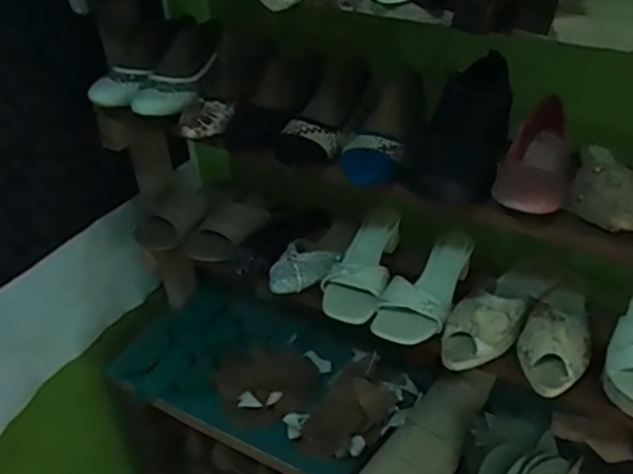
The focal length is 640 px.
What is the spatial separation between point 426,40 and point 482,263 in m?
0.400

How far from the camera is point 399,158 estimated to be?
76.7 cm

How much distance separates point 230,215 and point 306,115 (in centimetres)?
35.3

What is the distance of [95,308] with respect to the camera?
3.793 ft

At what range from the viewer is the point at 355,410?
1034 millimetres

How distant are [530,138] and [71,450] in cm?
96.5

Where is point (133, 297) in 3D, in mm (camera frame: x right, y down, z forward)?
(-354, 117, 1244)

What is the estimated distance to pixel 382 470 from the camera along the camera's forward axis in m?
0.926

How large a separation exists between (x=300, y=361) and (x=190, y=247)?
30.2 cm

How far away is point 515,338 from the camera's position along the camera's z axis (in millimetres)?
843

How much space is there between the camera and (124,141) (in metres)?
0.968

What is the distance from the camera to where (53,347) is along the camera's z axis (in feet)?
3.642

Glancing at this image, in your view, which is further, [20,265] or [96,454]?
[96,454]

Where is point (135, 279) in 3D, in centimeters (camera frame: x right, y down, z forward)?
(-34.5, 8.2, 122.5)

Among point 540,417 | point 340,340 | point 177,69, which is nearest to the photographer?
point 177,69

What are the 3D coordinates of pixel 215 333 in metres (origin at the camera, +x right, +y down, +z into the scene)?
(-0.187, 0.180, 1.196)

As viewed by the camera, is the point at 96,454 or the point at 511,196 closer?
the point at 511,196

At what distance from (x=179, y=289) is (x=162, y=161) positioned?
0.949 feet

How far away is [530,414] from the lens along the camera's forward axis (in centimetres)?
107.6

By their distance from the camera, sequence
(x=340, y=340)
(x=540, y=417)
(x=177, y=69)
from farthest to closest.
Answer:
(x=340, y=340) > (x=540, y=417) > (x=177, y=69)

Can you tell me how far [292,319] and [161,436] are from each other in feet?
1.362

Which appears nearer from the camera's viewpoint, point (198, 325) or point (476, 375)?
point (476, 375)

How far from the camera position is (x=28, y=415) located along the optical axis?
3.592ft
